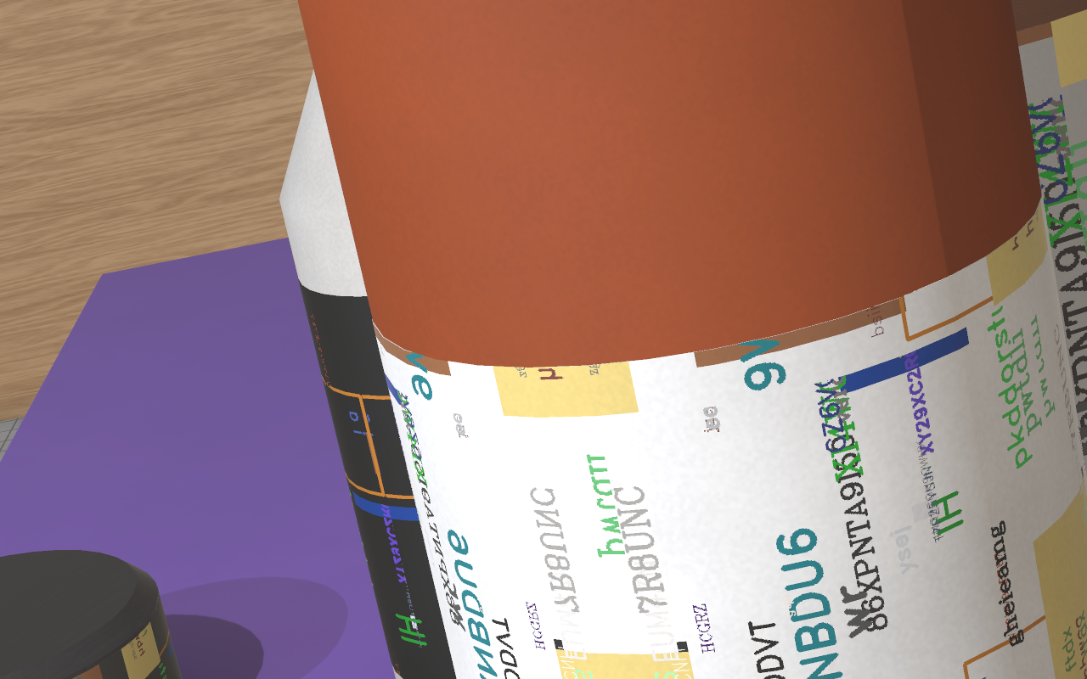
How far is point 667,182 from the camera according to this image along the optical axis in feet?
1.047

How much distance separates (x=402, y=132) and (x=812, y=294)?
0.052 meters

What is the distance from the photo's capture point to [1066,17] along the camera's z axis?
1.459 feet

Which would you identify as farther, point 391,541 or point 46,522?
point 46,522

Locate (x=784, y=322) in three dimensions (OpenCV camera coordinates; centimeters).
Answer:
(2.8, -0.2, 32.5)

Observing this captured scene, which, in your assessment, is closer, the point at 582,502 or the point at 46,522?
the point at 582,502

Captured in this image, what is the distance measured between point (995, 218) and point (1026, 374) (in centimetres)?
2.1

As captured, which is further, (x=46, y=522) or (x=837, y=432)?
(x=46, y=522)

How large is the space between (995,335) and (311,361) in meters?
0.562

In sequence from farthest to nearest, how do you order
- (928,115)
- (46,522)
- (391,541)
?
(46,522) → (391,541) → (928,115)

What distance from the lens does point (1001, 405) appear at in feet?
1.120

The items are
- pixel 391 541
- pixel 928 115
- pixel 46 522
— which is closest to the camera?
pixel 928 115

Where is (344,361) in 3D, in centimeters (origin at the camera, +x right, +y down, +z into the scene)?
(-4.1, 0.4, 57.4)

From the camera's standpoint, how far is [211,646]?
0.682 metres

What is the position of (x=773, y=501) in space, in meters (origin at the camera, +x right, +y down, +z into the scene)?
(0.027, 0.019, 0.331)

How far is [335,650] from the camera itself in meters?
0.664

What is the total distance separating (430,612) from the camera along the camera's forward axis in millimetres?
586

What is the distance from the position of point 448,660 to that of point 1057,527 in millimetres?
253

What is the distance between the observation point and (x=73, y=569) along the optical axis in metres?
0.650

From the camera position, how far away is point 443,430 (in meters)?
0.348

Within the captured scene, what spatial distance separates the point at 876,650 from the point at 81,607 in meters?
0.322

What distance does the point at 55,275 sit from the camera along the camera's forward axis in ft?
10.139
